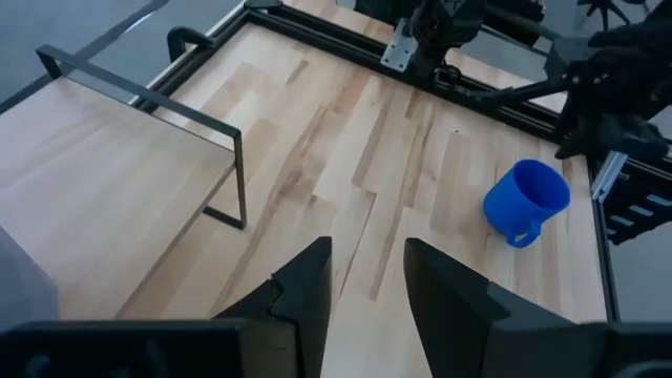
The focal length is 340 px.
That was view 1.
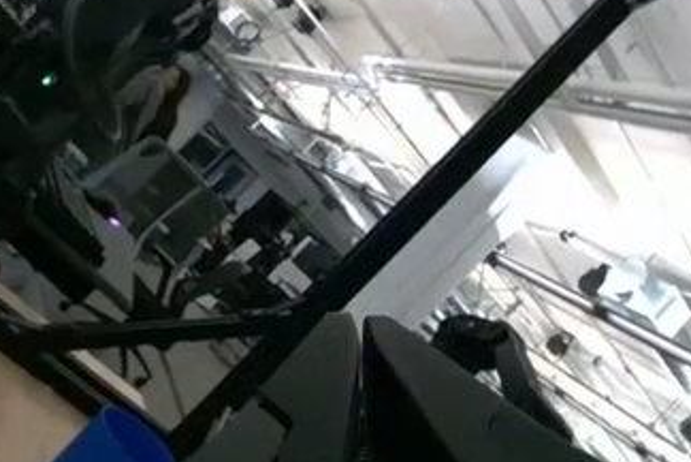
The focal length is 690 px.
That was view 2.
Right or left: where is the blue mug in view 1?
right
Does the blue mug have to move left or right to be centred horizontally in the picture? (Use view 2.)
right
